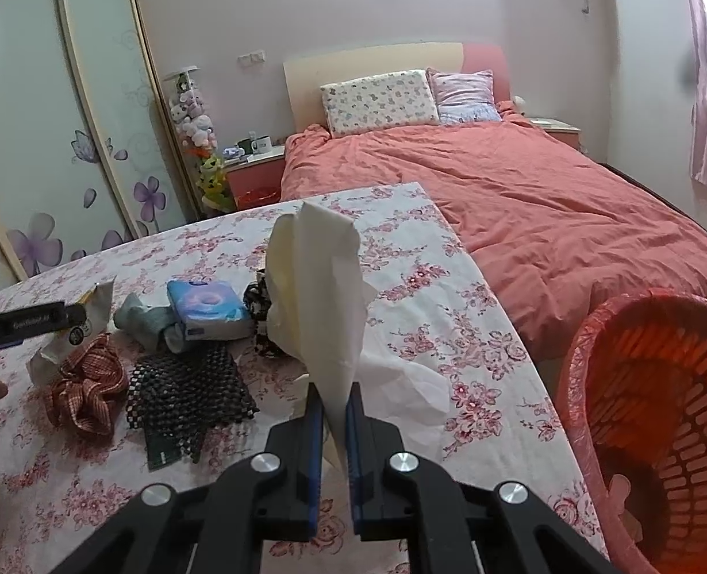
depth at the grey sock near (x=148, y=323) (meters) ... 0.245
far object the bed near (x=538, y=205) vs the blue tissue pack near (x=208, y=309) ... bed
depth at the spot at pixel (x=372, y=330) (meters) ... 0.243
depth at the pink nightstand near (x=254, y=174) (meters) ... 2.017
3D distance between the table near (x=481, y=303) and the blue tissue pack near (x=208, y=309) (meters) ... 0.198
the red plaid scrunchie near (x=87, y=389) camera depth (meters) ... 0.176
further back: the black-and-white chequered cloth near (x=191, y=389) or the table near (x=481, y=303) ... table
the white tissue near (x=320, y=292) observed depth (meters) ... 0.112
